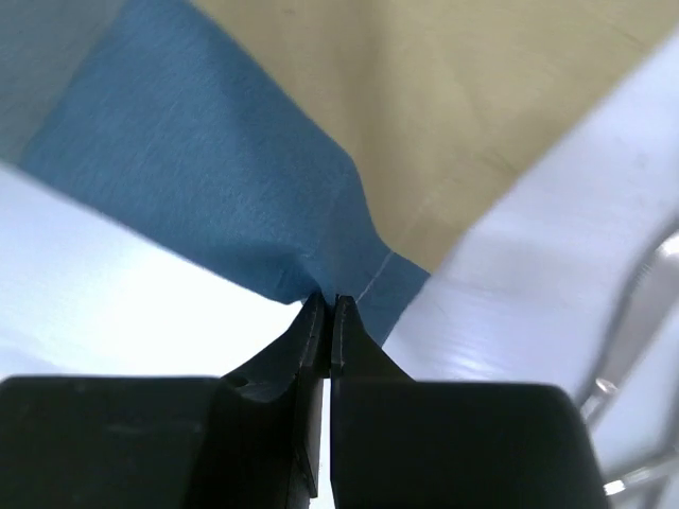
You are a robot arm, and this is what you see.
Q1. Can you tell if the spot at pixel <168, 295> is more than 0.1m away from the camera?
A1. yes

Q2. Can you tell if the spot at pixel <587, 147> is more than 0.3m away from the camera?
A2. no

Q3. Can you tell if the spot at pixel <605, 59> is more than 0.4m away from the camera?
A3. no

